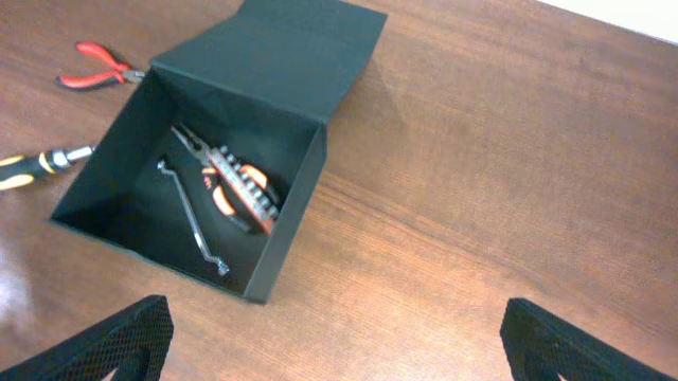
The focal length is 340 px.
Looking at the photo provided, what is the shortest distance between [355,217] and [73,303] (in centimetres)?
31.0

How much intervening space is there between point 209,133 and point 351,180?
7.25 inches

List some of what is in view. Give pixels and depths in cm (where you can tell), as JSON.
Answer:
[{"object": "container", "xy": [286, 201]}, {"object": "wrench", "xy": [191, 216], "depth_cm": 38.2}, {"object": "multi-tool", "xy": [219, 199], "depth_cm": 37.5}]

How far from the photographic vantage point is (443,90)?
0.456 metres

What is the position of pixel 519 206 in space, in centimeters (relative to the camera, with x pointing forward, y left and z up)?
(40.1, -21.5, -2.1)

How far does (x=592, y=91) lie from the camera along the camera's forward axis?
0.462 m

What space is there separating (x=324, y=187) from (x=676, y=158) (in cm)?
44.3

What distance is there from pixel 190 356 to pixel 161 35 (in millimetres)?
418

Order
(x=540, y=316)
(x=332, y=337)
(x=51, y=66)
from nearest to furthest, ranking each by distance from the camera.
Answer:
(x=540, y=316) → (x=332, y=337) → (x=51, y=66)

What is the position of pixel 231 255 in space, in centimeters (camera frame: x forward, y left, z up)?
(37.1, 11.3, -7.2)

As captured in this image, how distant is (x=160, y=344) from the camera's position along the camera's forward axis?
90 mm

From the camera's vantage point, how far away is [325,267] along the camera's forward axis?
37.2cm

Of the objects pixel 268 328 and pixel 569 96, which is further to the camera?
pixel 569 96

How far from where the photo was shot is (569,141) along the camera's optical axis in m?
0.433

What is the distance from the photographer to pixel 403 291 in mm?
365

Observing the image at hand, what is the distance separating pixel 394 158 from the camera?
419 mm

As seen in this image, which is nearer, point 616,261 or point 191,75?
point 191,75

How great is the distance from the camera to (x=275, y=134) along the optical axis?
1.309 feet
